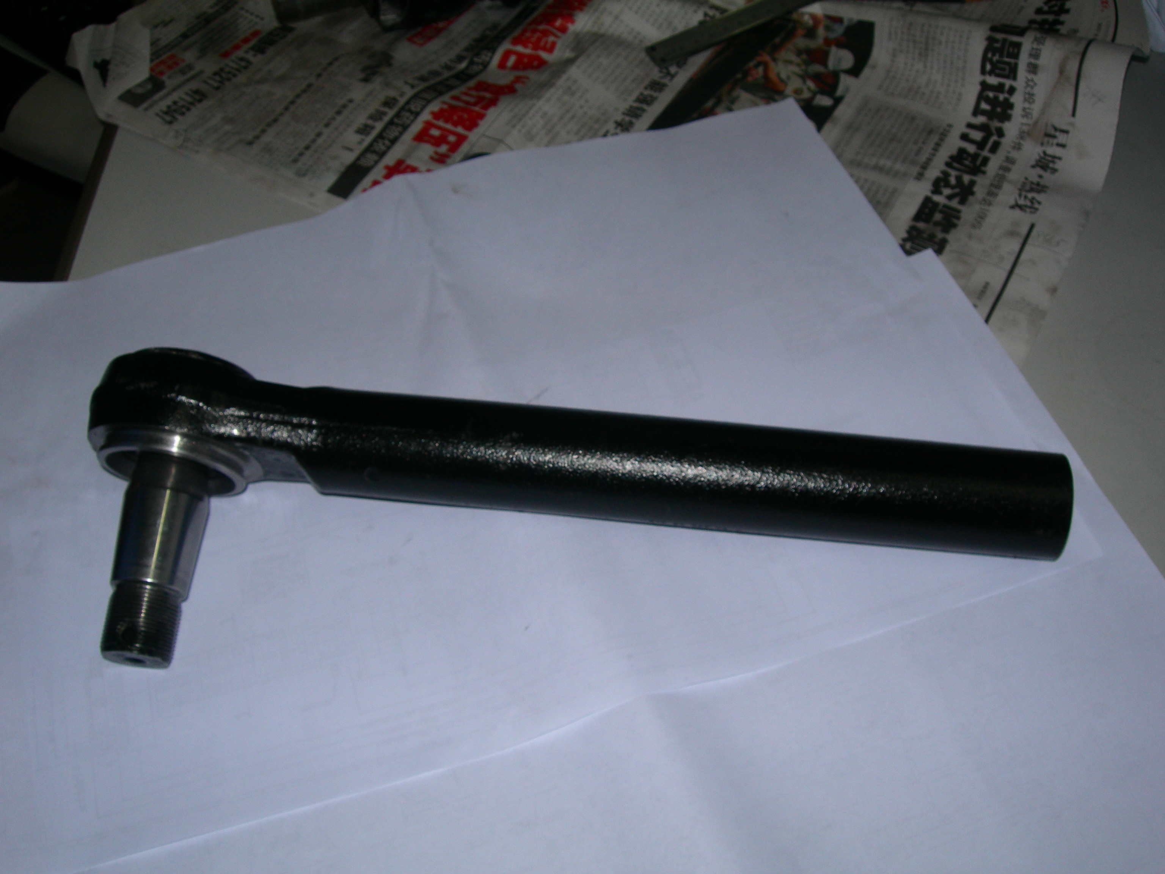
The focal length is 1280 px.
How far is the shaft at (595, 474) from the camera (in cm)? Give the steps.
Edge pixels: (118, 524), (1073, 467)
Actual size ~ 35.8 cm
Apparent size = sqrt((1073 - 118)**2 + (524 - 467)**2) = 957 px
Distance from the camera = focal length * actual size / apparent size = 1280 * 35.8 / 957 = 47.9 cm
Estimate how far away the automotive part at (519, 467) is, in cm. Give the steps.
Edge pixels: (122, 516), (1069, 460)
Actual size ~ 35.5 cm
Apparent size = sqrt((1069 - 122)**2 + (516 - 460)**2) = 949 px
Distance from the camera = focal length * actual size / apparent size = 1280 * 35.5 / 949 = 47.9 cm
